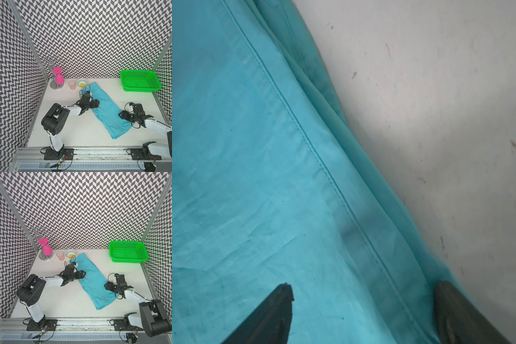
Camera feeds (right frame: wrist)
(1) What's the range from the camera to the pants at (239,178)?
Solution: approx. 15.6 cm
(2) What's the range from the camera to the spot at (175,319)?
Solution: approx. 20.1 cm
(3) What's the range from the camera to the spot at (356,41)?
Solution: approx. 12.2 cm
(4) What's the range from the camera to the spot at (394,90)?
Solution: approx. 10.9 cm
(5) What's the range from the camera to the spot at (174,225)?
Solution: approx. 20.2 cm
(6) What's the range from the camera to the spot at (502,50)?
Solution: approx. 8.4 cm
